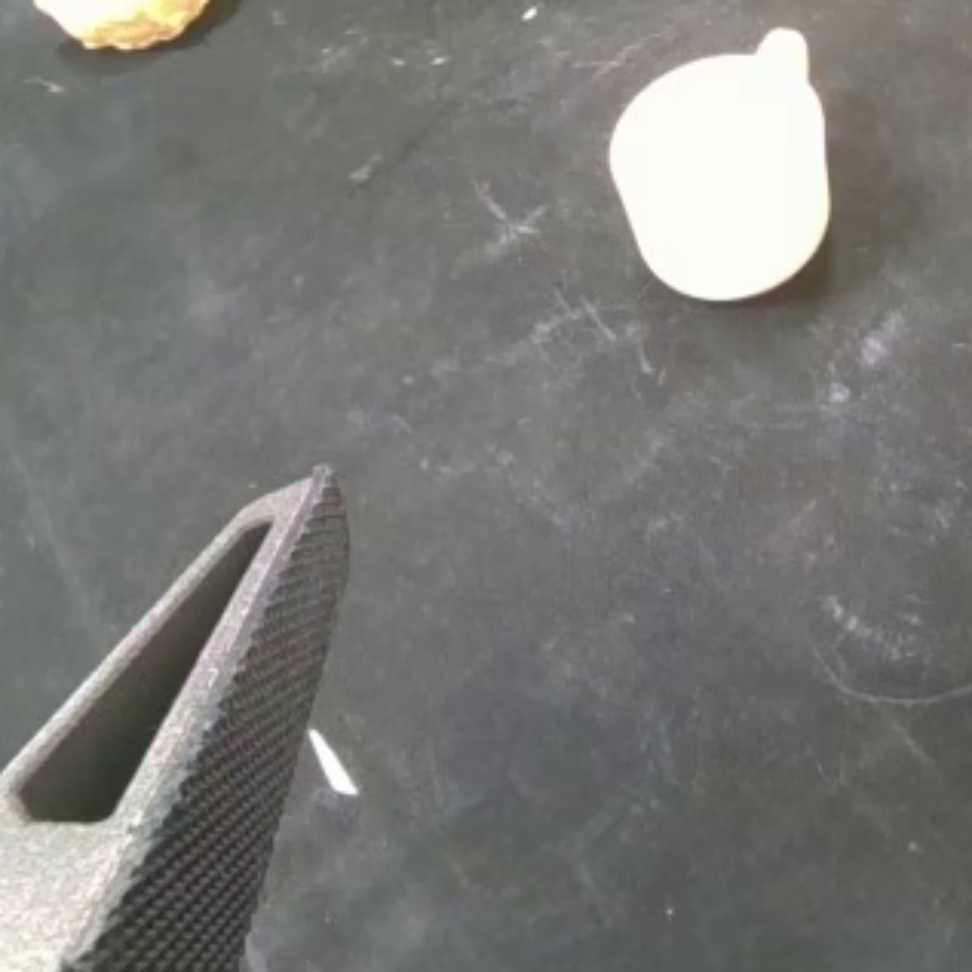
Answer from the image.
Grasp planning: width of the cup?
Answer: 54 mm
